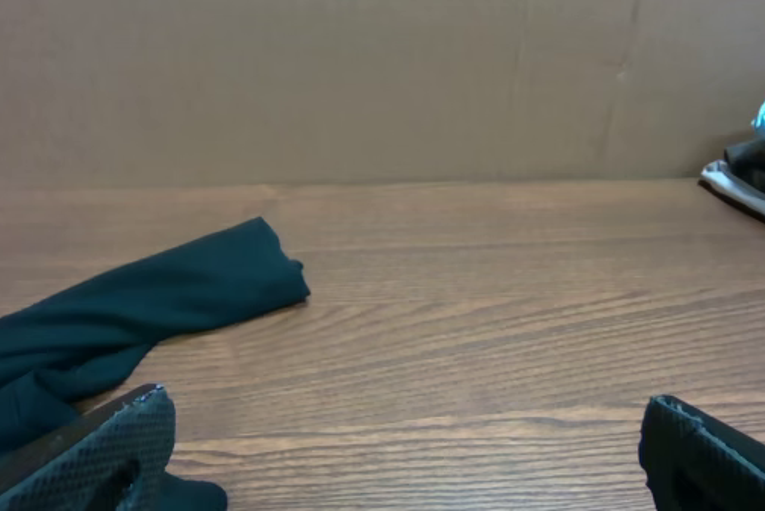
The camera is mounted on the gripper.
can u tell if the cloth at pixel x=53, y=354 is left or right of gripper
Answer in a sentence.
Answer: The lateral correction needed for the cloth at pixel x=53, y=354 is to the left.
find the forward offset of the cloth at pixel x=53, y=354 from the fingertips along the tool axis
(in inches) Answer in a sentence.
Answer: The remaining forward travel before the fingers are even with the cloth at pixel x=53, y=354 is 7.0 inches.
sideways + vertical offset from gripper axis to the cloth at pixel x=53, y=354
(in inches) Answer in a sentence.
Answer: To center the cloth at pixel x=53, y=354 on the tool axis, the gripper moves 9.1 inches left and 5.2 inches down.
